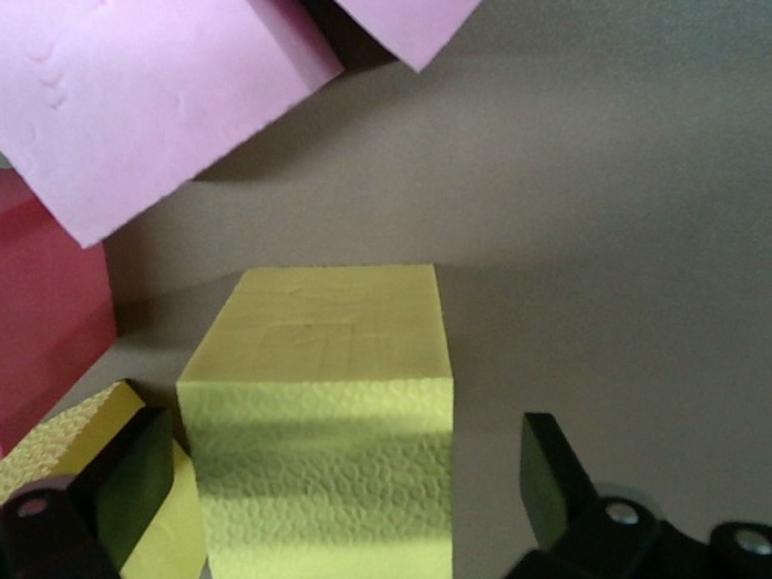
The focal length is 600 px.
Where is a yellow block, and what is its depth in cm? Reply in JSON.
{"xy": [316, 394], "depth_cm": 12.8}
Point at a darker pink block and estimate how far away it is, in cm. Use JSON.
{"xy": [0, 304], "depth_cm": 14.3}
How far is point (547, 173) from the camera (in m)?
0.176
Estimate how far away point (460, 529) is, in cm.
22.1
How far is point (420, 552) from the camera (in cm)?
14.1
